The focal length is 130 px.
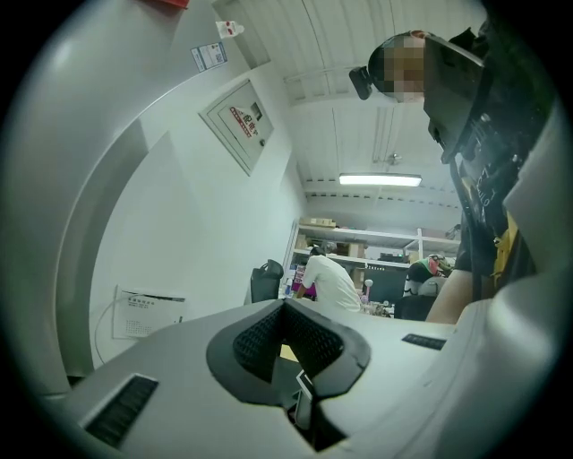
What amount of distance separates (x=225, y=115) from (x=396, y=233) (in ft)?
12.213

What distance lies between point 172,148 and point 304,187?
259.5cm

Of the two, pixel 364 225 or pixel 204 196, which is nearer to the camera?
pixel 204 196

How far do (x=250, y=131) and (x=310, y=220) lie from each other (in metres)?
1.685

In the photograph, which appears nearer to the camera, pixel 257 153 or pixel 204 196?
pixel 204 196

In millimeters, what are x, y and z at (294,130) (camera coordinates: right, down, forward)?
(91, -1215, 1437)

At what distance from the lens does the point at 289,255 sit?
7.231 ft

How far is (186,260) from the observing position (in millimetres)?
523

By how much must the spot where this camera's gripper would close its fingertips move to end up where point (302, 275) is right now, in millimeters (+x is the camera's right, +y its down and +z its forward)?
(199, 563, 1637)

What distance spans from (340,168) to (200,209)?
7.778ft

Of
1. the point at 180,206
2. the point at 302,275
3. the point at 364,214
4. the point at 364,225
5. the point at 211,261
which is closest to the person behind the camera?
the point at 180,206

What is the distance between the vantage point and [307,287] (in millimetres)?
1117

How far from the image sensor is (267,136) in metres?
0.961

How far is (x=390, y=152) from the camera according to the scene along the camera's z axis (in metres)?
1.583

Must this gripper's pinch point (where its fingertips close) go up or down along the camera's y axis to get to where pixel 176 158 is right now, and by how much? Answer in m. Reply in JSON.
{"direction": "up", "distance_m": 0.344}

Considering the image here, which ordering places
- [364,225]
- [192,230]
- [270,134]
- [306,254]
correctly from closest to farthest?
[192,230] < [270,134] < [306,254] < [364,225]

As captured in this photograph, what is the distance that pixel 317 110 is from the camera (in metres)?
1.243

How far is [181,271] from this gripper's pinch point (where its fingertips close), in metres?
0.630

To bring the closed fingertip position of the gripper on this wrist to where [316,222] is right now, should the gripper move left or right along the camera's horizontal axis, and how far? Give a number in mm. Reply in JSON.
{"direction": "right", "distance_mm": 486}

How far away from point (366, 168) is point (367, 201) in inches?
38.19

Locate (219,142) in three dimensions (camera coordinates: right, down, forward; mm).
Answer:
(-351, -460, 595)

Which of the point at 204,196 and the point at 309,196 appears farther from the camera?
the point at 309,196

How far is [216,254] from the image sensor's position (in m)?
0.683

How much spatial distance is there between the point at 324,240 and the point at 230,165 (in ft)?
7.918

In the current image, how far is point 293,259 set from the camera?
221.9 centimetres

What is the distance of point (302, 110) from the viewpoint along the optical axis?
1.282 meters

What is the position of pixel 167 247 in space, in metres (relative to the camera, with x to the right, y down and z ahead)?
(-0.480, 0.074, 0.441)
